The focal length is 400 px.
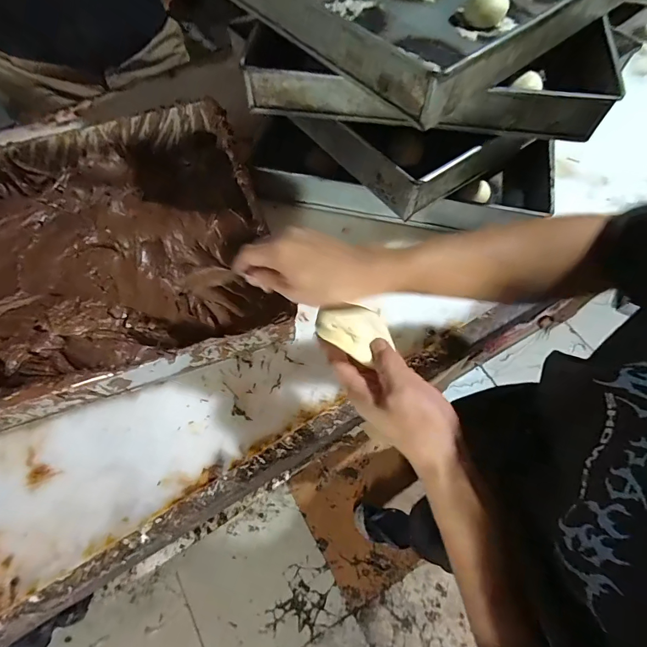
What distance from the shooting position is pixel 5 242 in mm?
476

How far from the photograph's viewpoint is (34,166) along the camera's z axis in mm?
605

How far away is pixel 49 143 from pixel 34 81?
0.852 ft

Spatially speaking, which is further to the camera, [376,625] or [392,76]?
[376,625]

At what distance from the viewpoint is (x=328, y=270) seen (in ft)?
1.143

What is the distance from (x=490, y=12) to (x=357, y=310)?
377 mm

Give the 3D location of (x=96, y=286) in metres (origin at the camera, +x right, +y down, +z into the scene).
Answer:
(-0.266, -0.043, 0.459)

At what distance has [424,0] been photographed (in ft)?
1.682

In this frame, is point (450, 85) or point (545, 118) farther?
point (545, 118)

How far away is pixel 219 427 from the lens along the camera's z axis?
1.488ft

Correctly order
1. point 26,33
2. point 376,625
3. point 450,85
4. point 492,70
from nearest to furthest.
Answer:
point 450,85 < point 492,70 < point 26,33 < point 376,625

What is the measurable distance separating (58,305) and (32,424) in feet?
0.468

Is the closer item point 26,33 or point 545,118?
point 545,118

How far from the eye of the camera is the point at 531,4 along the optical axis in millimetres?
503

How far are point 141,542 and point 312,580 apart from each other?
3.237 ft

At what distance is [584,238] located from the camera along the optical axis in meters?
0.348

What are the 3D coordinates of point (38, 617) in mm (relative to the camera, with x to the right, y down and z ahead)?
(-284, 291, 386)

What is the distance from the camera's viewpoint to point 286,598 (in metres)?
1.189

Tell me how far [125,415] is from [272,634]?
3.481 feet

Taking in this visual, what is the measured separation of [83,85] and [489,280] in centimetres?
85.1

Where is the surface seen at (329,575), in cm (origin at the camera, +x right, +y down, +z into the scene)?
(1.4, 76.4, 122.1)

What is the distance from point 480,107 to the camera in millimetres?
447

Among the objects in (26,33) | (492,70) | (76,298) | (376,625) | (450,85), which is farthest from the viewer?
(376,625)
